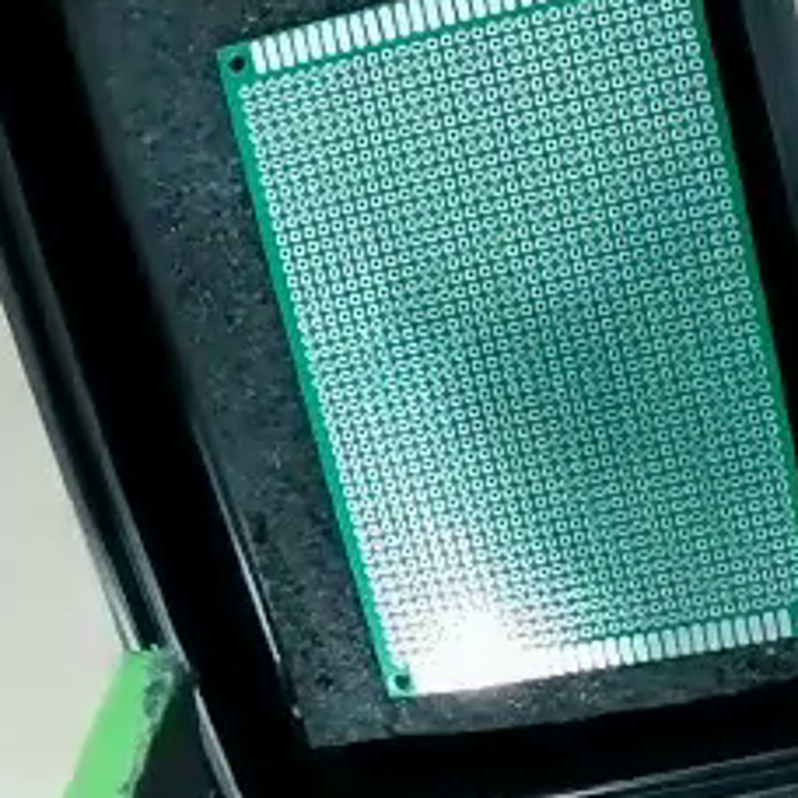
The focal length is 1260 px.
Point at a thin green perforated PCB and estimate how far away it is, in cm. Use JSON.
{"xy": [495, 180], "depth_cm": 20.5}
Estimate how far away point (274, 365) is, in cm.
21.8
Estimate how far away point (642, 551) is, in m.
0.21
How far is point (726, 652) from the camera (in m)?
0.22
